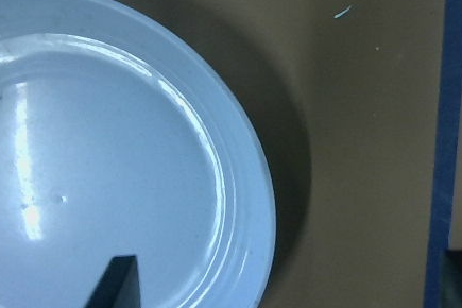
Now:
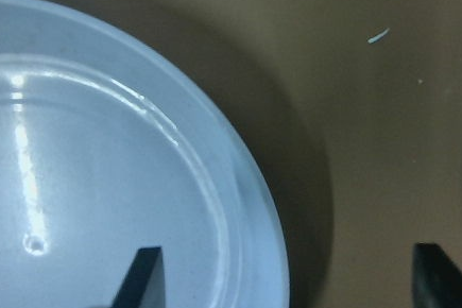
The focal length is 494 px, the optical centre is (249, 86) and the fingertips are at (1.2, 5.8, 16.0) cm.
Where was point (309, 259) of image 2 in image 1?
[292, 198]
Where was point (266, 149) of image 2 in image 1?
[255, 107]
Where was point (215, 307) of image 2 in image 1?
[214, 243]
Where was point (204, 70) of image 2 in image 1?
[203, 43]
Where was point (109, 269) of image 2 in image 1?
[124, 214]
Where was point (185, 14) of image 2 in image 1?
out of view
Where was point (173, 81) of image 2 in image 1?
[178, 51]
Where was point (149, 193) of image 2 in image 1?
[157, 149]
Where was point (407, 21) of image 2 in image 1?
[365, 0]
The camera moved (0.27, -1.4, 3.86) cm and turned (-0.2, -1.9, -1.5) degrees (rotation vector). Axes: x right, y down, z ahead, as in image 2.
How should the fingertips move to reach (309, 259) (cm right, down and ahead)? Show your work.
Same point in image 1: (292, 198)
Lens distortion: small
With the camera's turn undone = (292, 198) rotated by (0.2, 1.9, 1.5) degrees = (306, 198)
Shift in y = 198 - 259 = -61 px
Pixels from centre = 198 - 86 = 112 px
Depth = (focal length × move down - pixels from centre × move ahead) / shift = (494 × (-1.4) - 112 × 3.86) / (-61) = (-691.6 - 432.32) / (-61) = -1123.92 / (-61) = 18.4 cm
Right of the camera = (x - centre x) × depth / focal length = (309 - 249) × 18.4 / 494 = 2.2 cm
Down from the camera = (y - centre y) × depth / focal length = (259 - 86) × 18.4 / 494 = 6.4 cm
Offset = (right, down, depth) - fingertips = (2.2, 6.4, 18.4) - (1.2, 5.8, 16.0) = (1.0, 0.6, 2.4) cm
Is that point where the fingertips would close? no
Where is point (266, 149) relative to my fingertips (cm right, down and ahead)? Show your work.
Same point in image 1: (255, 107)
Lens distortion: small
With the camera's turn undone = (255, 107) rotated by (0.2, 1.9, 1.5) degrees = (271, 106)
Shift in y = 106 - 149 = -43 px
Pixels from centre = 106 - 86 = 20 px
Depth = (focal length × move down - pixels from centre × move ahead) / shift = (494 × (-1.4) - 20 × 3.86) / (-43) = (-691.6 - 77.2) / (-43) = -768.8 / (-43) = 17.9 cm
Right of the camera = (x - centre x) × depth / focal length = (266 - 249) × 17.9 / 494 = 0.6 cm
Down from the camera = (y - centre y) × depth / focal length = (149 - 86) × 17.9 / 494 = 2.3 cm
Offset = (right, down, depth) - fingertips = (0.6, 2.3, 17.9) - (1.2, 5.8, 16.0) = (-0.6, -3.5, 1.9) cm
Is that point where the fingertips would close? no
